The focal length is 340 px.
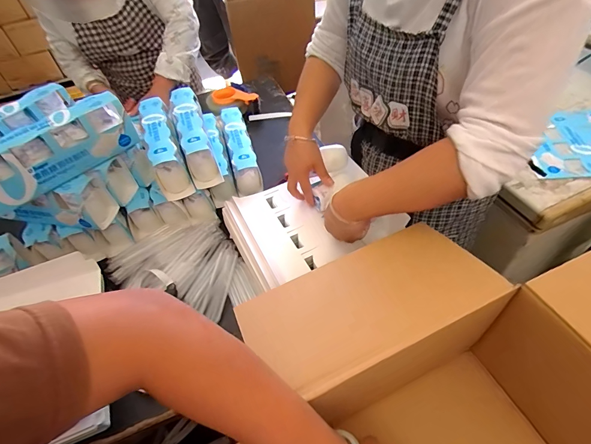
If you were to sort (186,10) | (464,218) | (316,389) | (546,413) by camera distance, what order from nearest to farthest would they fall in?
(316,389) → (546,413) → (464,218) → (186,10)

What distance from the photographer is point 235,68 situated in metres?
2.416

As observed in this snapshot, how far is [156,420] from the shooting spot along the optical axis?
1.771ft

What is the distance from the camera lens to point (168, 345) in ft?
0.826

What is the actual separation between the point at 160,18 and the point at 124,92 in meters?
0.274

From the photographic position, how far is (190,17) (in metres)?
0.962

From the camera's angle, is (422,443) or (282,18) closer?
(422,443)

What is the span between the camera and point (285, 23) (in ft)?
4.409

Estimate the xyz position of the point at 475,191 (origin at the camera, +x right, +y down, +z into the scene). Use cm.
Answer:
(23.3, -4.0, 44.7)

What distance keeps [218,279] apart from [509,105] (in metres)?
0.546

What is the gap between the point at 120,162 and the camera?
2.301ft

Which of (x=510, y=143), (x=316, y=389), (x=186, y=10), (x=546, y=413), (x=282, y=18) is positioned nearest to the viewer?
(x=316, y=389)

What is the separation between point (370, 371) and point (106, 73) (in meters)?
1.200

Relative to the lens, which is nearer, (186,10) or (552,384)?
(552,384)

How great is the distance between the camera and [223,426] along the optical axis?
277 mm

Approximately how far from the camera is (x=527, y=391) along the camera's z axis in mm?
493

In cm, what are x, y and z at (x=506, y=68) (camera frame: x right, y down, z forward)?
(24.4, -17.7, 39.8)

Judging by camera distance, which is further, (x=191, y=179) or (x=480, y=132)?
(x=191, y=179)

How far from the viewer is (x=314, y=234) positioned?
696mm

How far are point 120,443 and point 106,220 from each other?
39.7cm

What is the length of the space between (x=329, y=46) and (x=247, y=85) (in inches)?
22.26

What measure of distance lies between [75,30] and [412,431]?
1.295 metres

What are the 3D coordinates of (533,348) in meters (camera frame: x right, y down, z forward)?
(0.339, 0.181, 0.491)
